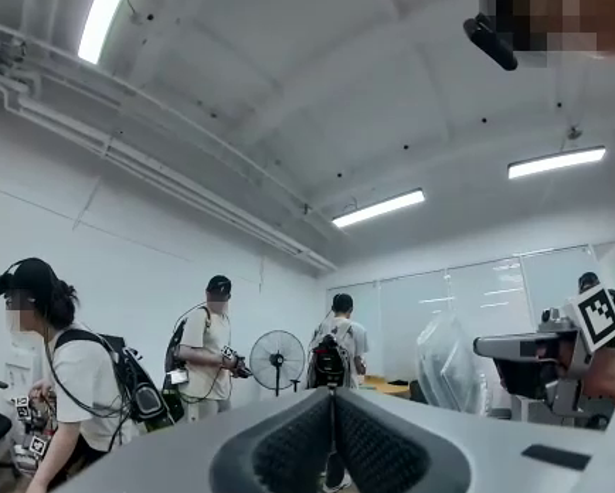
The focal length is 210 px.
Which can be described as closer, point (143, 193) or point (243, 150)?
point (143, 193)

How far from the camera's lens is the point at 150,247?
2.216 meters

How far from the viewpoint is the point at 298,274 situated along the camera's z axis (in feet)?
12.715

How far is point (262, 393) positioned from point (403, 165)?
3.719m

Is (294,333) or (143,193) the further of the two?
(294,333)

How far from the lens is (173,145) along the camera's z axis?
2.540 metres

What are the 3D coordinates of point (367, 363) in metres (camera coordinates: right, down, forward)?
(0.912, 1.777, 2.861)

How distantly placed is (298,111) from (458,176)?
2.390 metres

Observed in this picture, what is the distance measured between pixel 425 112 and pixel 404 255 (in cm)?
206.4

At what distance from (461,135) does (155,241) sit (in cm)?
392.9

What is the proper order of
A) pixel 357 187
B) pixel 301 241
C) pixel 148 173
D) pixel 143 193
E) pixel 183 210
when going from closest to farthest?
pixel 148 173
pixel 143 193
pixel 183 210
pixel 357 187
pixel 301 241

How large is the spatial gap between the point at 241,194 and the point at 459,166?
318.0cm

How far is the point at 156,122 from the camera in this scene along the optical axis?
2106 mm

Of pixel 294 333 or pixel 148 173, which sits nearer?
pixel 148 173

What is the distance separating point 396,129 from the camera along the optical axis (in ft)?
8.202

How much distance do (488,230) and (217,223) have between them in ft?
12.805

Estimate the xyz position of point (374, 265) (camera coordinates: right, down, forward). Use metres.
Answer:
(1.142, 0.308, 3.515)

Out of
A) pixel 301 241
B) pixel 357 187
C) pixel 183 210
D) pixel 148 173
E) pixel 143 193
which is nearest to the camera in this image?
pixel 148 173

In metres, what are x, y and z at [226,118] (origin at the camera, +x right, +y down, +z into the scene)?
(-1.036, -1.648, 2.555)

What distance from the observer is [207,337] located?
1.374m

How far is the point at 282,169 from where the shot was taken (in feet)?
10.891

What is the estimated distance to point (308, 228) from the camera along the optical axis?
4072 millimetres

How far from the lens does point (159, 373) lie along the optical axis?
180.7 centimetres
